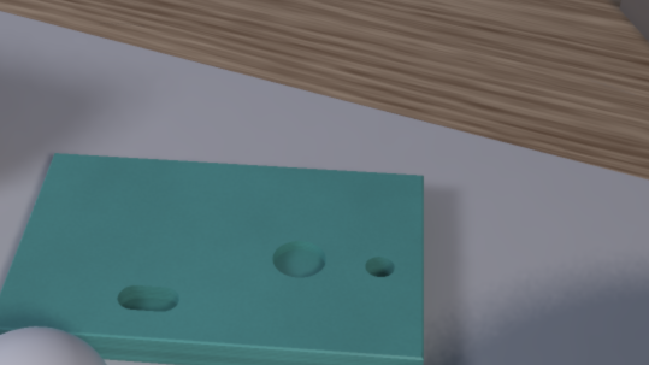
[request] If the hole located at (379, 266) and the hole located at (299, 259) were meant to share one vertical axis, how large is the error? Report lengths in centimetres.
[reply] 2 centimetres
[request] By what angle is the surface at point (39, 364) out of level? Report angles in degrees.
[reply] 15 degrees
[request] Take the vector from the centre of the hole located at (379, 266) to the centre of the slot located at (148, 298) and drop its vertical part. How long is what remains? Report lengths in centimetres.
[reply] 6 centimetres
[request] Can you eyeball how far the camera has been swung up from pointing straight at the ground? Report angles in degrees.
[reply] 51 degrees
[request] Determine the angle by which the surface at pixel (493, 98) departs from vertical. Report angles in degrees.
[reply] 90 degrees
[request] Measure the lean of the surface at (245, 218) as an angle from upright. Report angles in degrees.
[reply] 90 degrees
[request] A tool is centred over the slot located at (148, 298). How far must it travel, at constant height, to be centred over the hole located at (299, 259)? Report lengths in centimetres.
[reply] 4 centimetres
